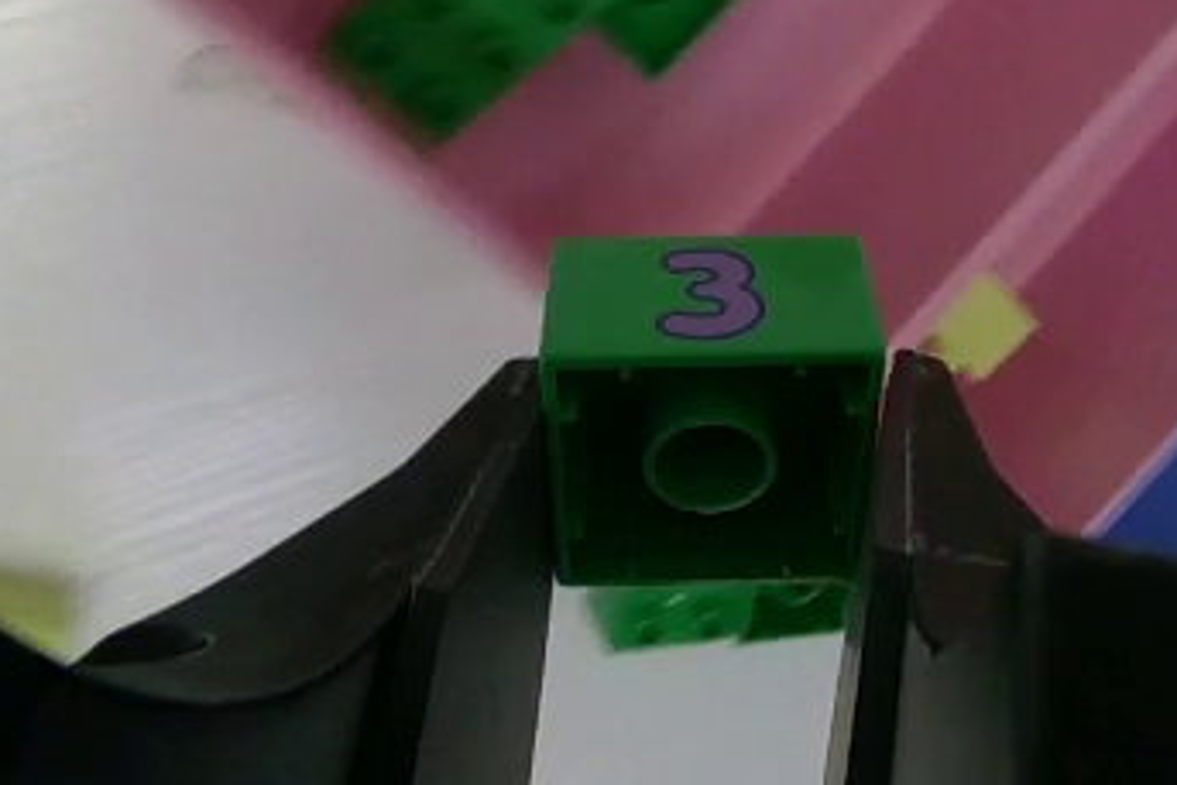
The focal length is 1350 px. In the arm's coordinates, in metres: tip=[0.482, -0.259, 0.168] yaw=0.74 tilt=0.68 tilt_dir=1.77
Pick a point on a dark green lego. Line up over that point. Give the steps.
Dark green lego: at (715, 365)
Spot straight below the gripper: (641, 399)
Offset right in the image ~ 0.002 m
Offset up in the image ~ 0.010 m
Image right, in the arm's axes = (cos(yaw), sin(yaw)) = (cos(0.74), sin(0.74)) = (0.738, 0.674)
Image up, in the arm's axes = (-sin(yaw), cos(yaw)) = (-0.674, 0.738)
Move = offset right * image right + offset up * image up = 0.002 * (0.738, 0.674) + 0.010 * (-0.674, 0.738) = (-0.005, 0.009) m
Goal = tip + move = (0.482, -0.259) + (-0.005, 0.009) = (0.477, -0.250) m
Length of the move = sqrt((-0.005)**2 + 0.009**2) = 0.010 m
Lined up to begin with (within 0.02 m)? 0.010 < 0.02, so yes
